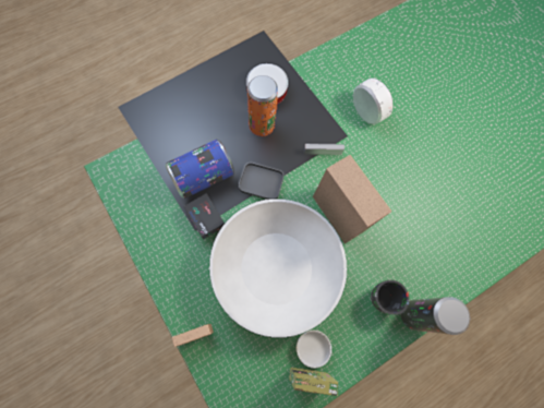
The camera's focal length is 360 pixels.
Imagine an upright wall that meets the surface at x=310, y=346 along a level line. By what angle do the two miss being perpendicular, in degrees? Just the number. 0
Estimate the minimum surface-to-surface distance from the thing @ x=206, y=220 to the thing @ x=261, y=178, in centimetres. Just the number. 6.0
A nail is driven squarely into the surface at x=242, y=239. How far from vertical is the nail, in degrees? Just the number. 42
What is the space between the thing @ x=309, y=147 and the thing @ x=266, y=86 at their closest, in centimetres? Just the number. 7.5
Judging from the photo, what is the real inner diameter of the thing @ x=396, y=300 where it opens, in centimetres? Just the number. 5.1
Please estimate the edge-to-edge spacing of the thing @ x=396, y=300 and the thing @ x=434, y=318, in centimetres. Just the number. 0.8
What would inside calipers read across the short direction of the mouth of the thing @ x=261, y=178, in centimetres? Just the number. 5.8
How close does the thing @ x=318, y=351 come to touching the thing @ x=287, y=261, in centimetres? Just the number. 2.4
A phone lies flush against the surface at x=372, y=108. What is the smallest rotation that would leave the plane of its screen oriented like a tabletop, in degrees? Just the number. 89
